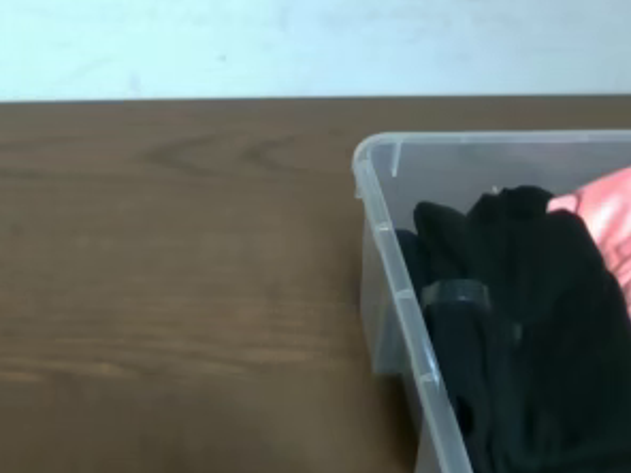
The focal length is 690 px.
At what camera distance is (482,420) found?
0.290m

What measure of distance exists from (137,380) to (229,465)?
8.8 centimetres

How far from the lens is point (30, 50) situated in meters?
0.653

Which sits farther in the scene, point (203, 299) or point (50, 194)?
point (50, 194)

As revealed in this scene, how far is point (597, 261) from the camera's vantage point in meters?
0.384

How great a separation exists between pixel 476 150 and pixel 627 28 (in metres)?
0.350

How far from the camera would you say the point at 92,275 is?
51.5 cm

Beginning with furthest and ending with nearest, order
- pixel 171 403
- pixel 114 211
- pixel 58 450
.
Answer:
pixel 114 211
pixel 171 403
pixel 58 450

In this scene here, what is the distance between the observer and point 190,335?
1.573ft

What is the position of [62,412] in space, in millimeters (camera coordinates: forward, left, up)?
(423, 161, -112)

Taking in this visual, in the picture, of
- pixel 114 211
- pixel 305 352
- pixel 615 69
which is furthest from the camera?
pixel 615 69

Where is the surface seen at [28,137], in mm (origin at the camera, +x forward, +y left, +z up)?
(642, 272, 94)

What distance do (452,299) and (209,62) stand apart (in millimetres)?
430

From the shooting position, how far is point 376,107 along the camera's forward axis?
72.2 centimetres

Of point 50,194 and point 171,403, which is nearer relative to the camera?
point 171,403

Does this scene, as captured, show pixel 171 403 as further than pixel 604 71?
No

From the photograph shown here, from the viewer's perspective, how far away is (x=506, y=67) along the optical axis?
2.367 feet

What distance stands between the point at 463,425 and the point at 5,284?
362mm

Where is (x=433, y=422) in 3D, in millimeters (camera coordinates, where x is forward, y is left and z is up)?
(288, -49, -78)

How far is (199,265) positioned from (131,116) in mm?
224

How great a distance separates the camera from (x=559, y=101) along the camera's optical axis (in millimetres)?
755

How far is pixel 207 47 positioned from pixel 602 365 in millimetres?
478

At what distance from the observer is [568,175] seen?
0.489 m
